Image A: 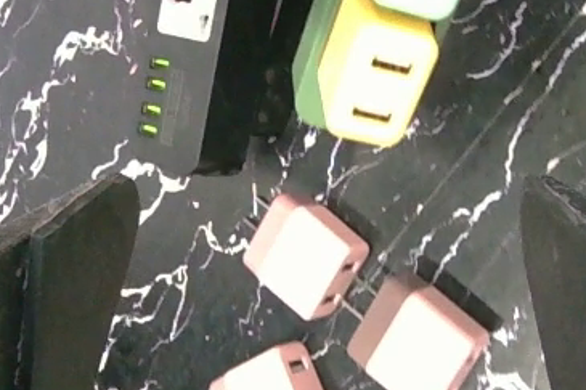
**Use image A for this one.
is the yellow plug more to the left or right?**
Right

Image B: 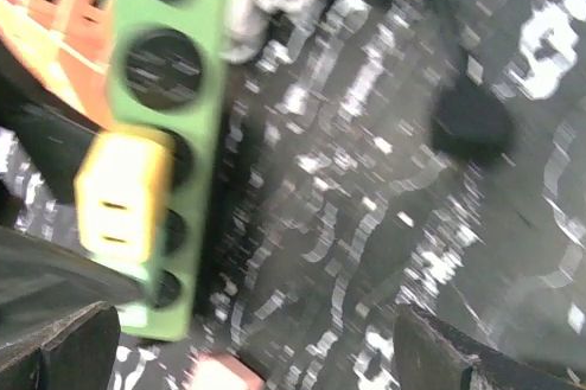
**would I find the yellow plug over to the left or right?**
Left

